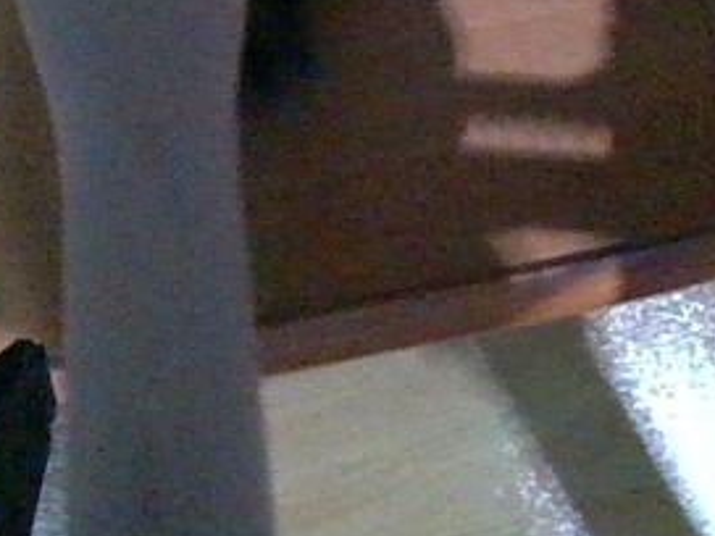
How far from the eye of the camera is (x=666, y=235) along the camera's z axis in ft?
0.61

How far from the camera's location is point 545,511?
0.67 metres

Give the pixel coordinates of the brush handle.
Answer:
[138,187]

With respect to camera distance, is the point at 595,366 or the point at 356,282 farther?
the point at 595,366

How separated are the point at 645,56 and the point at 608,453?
0.50 metres

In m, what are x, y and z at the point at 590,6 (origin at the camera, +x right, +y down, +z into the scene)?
(0.044, -0.049, 0.192)

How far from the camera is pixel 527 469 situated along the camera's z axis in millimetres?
668

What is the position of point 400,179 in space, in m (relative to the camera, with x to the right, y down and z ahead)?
(0.008, -0.017, 0.196)

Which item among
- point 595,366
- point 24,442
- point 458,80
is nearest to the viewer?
point 24,442

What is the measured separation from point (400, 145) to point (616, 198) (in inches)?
1.61

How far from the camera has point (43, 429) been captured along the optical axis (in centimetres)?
10.4

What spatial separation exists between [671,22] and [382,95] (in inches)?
2.19

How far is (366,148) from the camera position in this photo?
0.20 metres

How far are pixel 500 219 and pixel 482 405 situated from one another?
49.4 cm

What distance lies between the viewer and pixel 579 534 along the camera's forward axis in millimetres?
662

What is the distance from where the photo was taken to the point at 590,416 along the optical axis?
2.169 feet

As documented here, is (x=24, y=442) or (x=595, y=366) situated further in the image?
(x=595, y=366)

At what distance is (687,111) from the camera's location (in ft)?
0.62
